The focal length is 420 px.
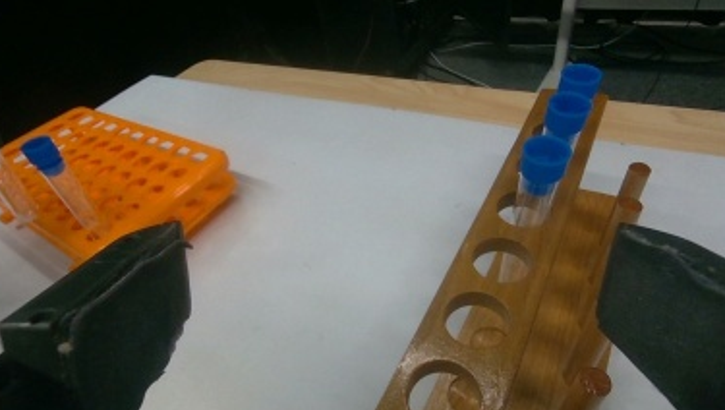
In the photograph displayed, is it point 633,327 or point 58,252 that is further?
point 58,252

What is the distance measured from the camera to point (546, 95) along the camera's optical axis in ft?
0.802

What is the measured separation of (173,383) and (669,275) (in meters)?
0.251

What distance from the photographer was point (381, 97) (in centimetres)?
49.1

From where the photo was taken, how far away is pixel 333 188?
0.349 metres

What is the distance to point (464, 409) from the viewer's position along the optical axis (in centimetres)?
19.2

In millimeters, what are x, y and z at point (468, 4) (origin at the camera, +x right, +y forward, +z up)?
(456, 1836, 862)

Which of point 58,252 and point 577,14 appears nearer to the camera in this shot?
point 58,252

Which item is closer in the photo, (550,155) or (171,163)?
(550,155)

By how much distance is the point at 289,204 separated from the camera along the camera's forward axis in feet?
1.123

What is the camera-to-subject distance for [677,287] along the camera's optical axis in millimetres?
69

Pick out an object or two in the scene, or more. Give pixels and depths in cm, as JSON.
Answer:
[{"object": "wooden test tube rack", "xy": [480, 368], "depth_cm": 13.4}]

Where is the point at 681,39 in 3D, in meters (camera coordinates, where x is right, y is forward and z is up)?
(1.233, 1.670, 0.640)

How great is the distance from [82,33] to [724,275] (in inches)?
50.66

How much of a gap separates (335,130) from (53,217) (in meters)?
0.245

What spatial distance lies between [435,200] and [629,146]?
6.20 inches

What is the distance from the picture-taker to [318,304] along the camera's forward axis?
26.5cm

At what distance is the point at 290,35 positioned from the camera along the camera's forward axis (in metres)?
1.585
